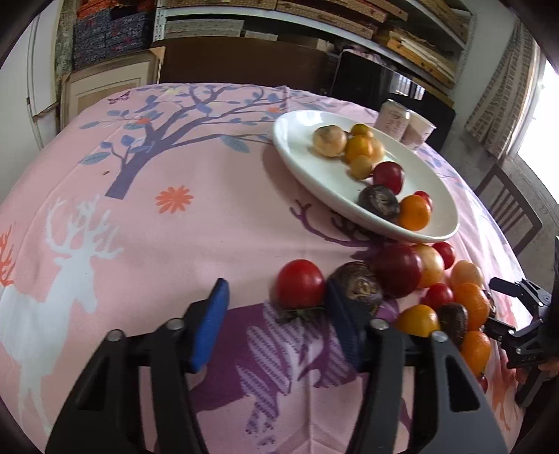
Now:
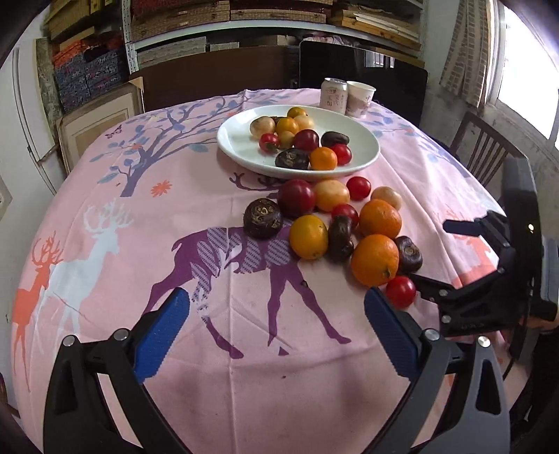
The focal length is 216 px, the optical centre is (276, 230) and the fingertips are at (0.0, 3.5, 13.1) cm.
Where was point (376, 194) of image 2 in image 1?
[465, 272]
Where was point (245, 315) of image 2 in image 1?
[333, 446]
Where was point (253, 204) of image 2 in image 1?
[346, 270]
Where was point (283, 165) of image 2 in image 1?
[373, 209]
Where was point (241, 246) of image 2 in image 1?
[322, 342]
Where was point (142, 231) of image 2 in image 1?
[138, 277]
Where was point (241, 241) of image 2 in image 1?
[321, 333]
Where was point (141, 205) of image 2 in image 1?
[138, 222]
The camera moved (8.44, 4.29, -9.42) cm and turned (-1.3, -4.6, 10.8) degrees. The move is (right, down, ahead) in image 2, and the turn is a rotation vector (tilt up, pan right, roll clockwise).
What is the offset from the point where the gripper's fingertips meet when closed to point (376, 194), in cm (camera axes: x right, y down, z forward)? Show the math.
Same point in image 1: (465, 272)
Lens distortion: too large to triangulate
Depth: about 22.6 cm
Right of the camera: about 11.5 cm
Down from the camera: about -4.1 cm
Offset = (right, down, depth) - fingertips = (11.5, -4.1, 22.6) - (0.0, 3.5, 13.1) = (11.5, -7.6, 9.5) cm
Is that point where the fingertips would close? no
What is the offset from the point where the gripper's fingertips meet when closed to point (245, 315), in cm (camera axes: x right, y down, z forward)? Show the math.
Same point in image 1: (333, 446)
Lens distortion: too large to triangulate
Depth: about 16.6 cm
Right of the camera: about -2.5 cm
Down from the camera: about 7.0 cm
Offset = (right, down, depth) - fingertips = (-2.5, 7.0, 16.6) - (0.0, 3.5, 13.1) = (-2.5, 3.5, 3.5) cm
Is that point where the fingertips would close? no
